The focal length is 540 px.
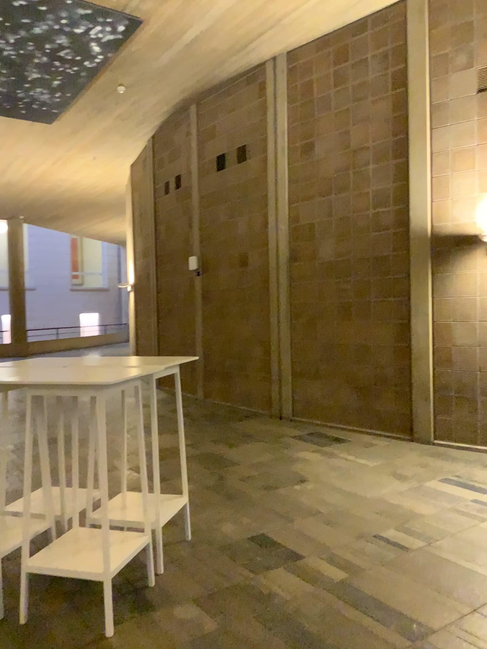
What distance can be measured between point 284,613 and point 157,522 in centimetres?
86

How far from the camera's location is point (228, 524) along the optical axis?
145 inches

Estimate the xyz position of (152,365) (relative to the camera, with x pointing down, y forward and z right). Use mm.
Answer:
(269, 3043, -509)

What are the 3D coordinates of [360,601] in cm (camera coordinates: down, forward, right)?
(142, 271, 59)

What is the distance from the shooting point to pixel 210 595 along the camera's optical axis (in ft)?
9.14

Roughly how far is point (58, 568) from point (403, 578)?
1794mm

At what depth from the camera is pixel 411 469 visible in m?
4.70

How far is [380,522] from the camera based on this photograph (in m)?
3.67

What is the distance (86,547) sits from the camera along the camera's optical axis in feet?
8.90

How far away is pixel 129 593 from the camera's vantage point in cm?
283

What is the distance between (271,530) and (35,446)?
5.27 feet

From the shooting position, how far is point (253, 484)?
4.46 metres

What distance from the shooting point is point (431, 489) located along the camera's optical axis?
14.0ft

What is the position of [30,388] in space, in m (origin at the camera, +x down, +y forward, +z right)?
(0.36, 2.78, -1.09)

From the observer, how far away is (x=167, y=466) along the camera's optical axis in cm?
472
